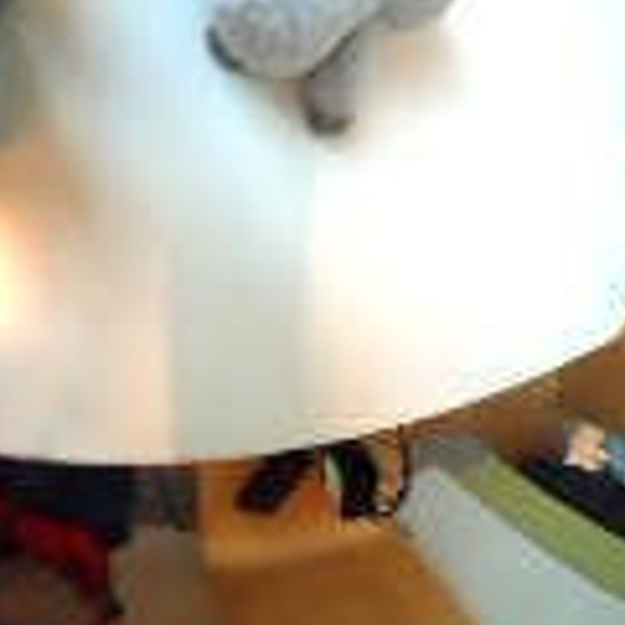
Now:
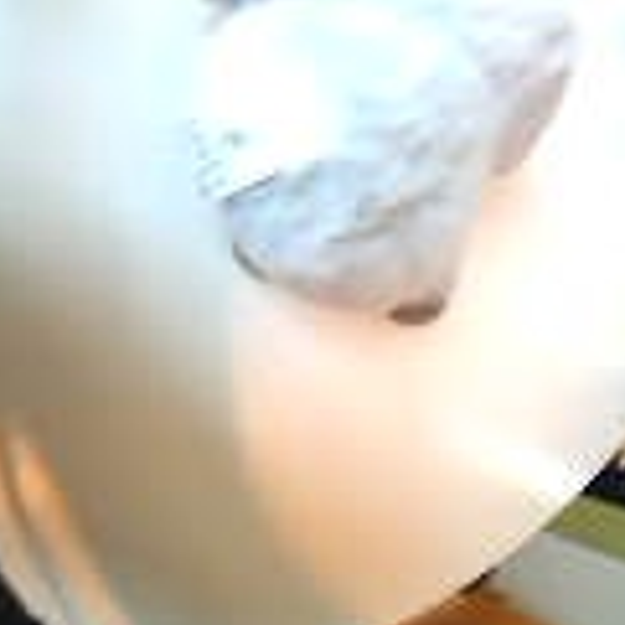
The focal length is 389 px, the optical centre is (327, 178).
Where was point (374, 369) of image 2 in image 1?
[279, 176]
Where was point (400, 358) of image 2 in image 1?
[301, 178]
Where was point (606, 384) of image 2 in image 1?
[514, 315]
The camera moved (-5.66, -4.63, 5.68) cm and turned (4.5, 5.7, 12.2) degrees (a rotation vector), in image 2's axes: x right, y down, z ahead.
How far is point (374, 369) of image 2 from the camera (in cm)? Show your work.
Same point in image 1: (279, 176)
Lens distortion: too large to triangulate
Depth ≈ 12.8 cm
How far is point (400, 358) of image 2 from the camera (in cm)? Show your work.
Same point in image 1: (301, 178)
Lens distortion: too large to triangulate
Depth ≈ 13.3 cm
